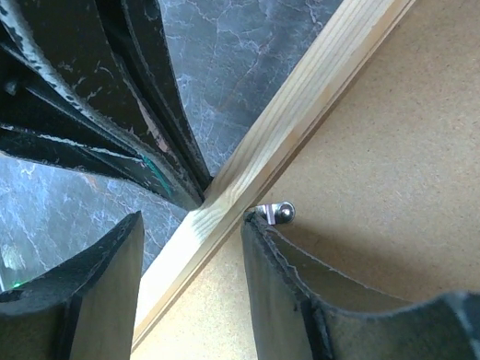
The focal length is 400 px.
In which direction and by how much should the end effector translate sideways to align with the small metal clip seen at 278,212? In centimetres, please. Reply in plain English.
Lining my fingers up with the small metal clip seen at 278,212 takes a sideways move of 3.2 centimetres to the right.
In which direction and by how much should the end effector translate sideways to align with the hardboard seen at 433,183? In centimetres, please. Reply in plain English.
Lining my fingers up with the hardboard seen at 433,183 takes a sideways move of 6.8 centimetres to the right.
